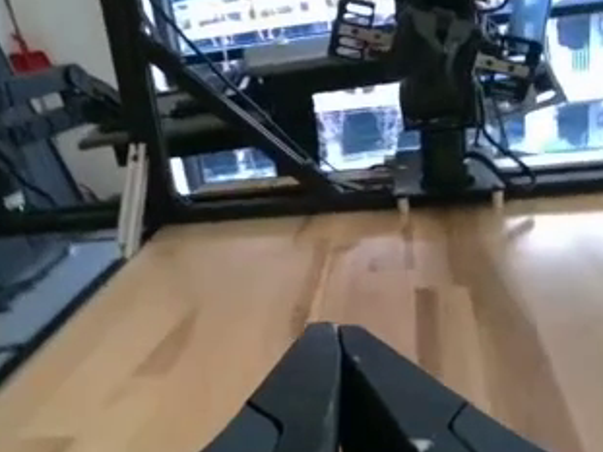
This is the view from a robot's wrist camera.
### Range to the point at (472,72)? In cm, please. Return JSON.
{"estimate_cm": 58.1}

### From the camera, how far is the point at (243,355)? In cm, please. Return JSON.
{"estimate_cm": 48.5}

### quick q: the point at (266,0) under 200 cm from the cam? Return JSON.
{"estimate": false}

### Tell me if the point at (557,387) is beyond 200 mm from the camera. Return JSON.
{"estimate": true}

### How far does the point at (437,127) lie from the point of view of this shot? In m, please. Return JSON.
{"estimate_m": 0.739}

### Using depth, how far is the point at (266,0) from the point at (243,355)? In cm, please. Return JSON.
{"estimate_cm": 347.6}

